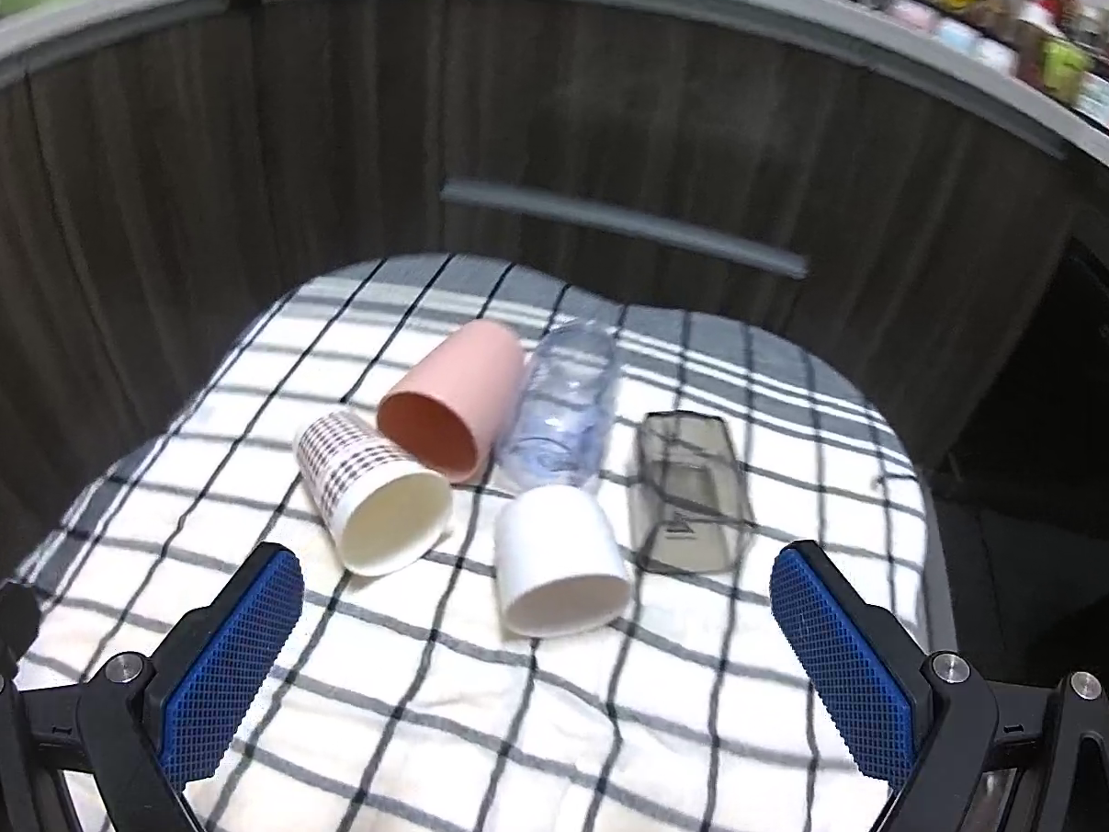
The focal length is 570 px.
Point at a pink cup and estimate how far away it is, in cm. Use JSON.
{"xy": [423, 422], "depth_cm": 36.9}
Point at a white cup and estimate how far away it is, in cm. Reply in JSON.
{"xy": [560, 564], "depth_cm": 25.8}
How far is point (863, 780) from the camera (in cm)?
22.0
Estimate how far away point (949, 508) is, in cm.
80.7
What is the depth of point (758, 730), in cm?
25.1
